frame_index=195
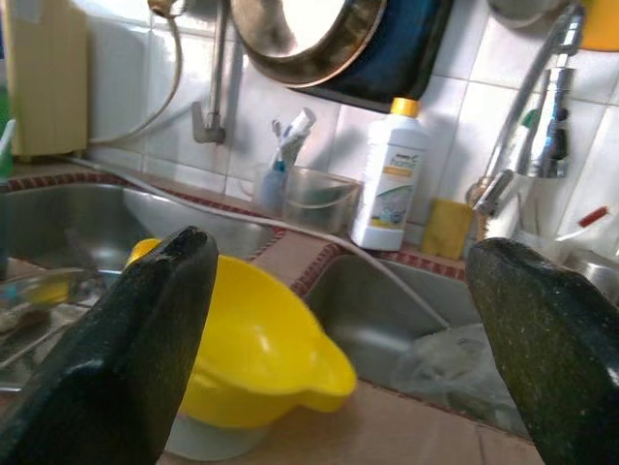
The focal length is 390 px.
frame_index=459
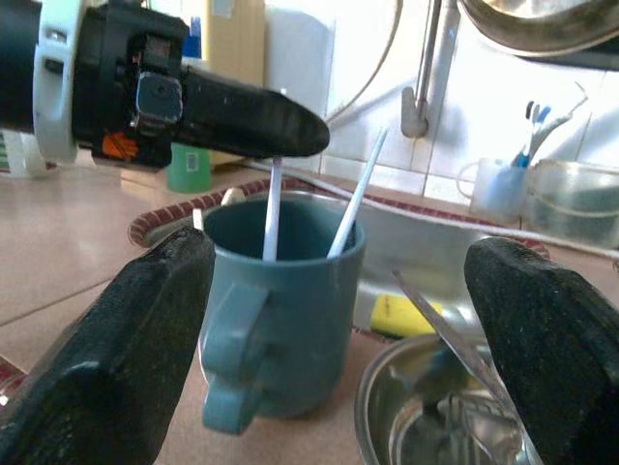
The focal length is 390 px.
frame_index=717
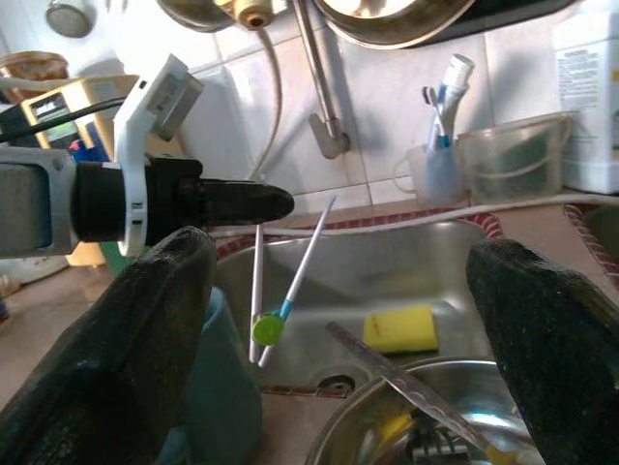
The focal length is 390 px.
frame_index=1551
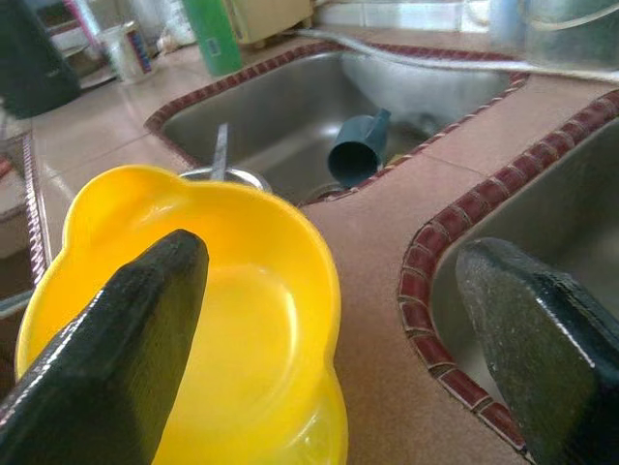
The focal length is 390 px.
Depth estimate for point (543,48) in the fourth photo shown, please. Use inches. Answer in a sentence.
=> It's roughly 13.4 inches from the lens.
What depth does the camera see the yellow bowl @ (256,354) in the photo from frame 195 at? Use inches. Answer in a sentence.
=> It's 10.0 inches away.
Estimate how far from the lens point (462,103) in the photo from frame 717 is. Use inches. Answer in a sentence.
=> It's roughly 21.2 inches from the lens.
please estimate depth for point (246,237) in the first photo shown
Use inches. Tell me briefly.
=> Somewhere near 25.9 inches.
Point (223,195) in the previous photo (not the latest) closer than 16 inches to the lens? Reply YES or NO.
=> YES.
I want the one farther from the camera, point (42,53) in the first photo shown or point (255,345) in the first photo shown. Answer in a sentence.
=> Point (42,53) in the first photo shown is more distant.
